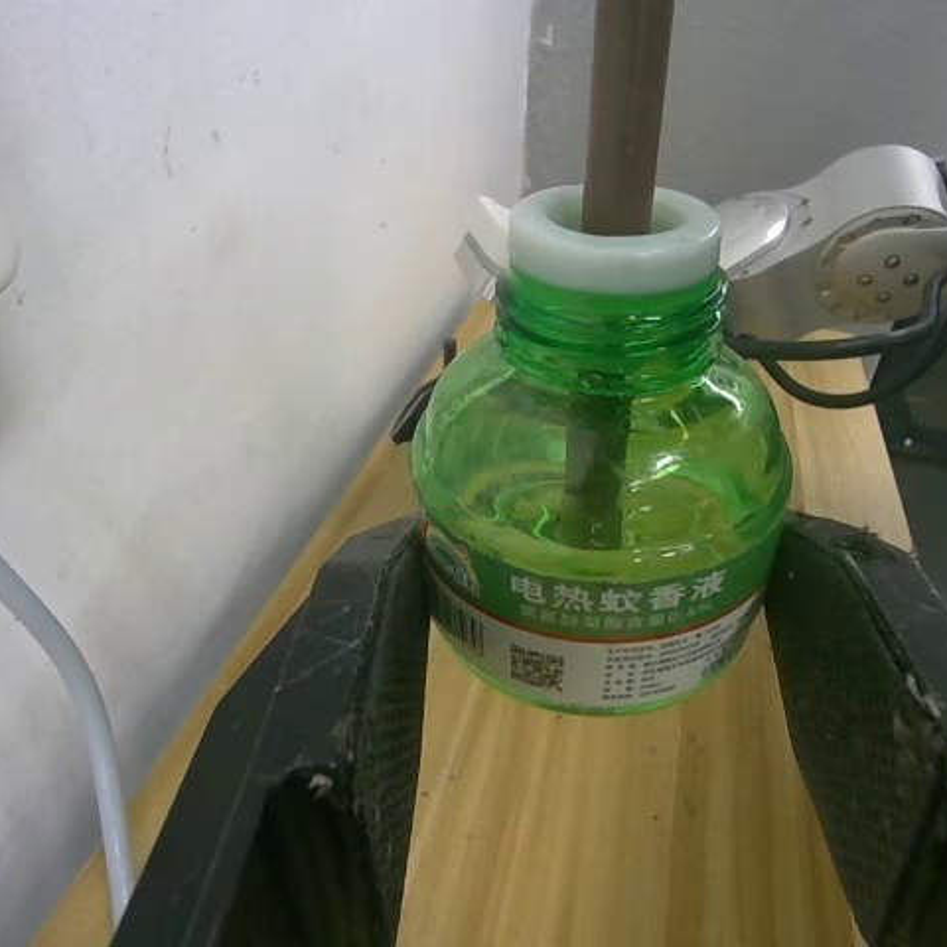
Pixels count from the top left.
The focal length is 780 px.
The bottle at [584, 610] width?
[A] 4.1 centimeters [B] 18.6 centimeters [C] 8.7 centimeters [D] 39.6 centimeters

A

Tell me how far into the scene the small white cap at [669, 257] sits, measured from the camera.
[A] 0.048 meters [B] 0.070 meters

B

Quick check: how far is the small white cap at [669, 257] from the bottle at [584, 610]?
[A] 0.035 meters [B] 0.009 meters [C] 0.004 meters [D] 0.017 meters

A

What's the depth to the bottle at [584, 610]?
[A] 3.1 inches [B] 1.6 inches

A

